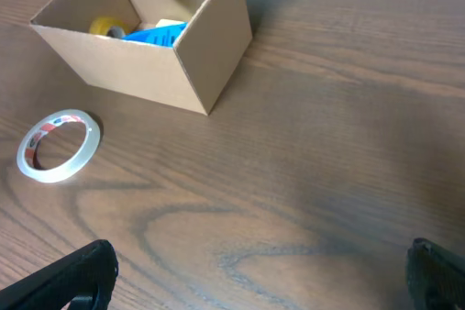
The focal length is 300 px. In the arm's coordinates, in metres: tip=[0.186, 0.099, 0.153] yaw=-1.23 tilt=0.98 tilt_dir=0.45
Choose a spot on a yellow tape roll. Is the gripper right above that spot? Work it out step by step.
Yellow tape roll: pixel (109, 27)
Where the gripper would land: (292, 304)
Error right in the picture ≈ -0.217 m
Error up in the picture ≈ 0.317 m
Picture right, in the arm's axes = (cos(yaw), sin(yaw)) = (cos(-1.23), sin(-1.23)) = (0.334, -0.942)
Picture up, in the arm's axes = (-sin(yaw), cos(yaw)) = (0.942, 0.334)
Move = error right · picture right + error up · picture up = -0.217 · (0.334, -0.942) + 0.317 · (0.942, 0.334) = (0.226, 0.310) m
Target = tip + move = (0.186, 0.099) + (0.226, 0.310) = (0.412, 0.409) m
Distance to move = √(0.226² + 0.310²) = 0.384 m
Lined up (within 0.02 m)? 0.384 ≥ 0.02, so no
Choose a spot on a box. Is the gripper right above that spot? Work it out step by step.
Box: pixel (176, 76)
Where the gripper would land: (292, 304)
Error right in the picture ≈ -0.100 m
Error up in the picture ≈ 0.197 m
Picture right, in the arm's axes = (cos(yaw), sin(yaw)) = (cos(-1.23), sin(-1.23)) = (0.334, -0.942)
Picture up, in the arm's axes = (-sin(yaw), cos(yaw)) = (0.942, 0.334)
Move = error right · picture right + error up · picture up = -0.100 · (0.334, -0.942) + 0.197 · (0.942, 0.334) = (0.152, 0.160) m
Target = tip + move = (0.186, 0.099) + (0.152, 0.160) = (0.338, 0.259) m
Distance to move = √(0.152² + 0.160²) = 0.221 m
Lined up (within 0.02 m)? 0.221 ≥ 0.02, so no
